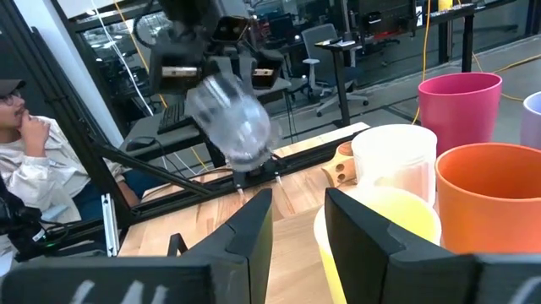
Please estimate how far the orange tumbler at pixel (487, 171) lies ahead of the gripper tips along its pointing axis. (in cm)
11.4

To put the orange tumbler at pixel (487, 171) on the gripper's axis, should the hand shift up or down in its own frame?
down

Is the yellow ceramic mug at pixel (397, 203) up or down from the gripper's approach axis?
down

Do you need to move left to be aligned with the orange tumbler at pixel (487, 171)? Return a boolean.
False

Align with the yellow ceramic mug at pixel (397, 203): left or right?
right

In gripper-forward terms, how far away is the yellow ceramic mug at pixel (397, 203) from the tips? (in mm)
93

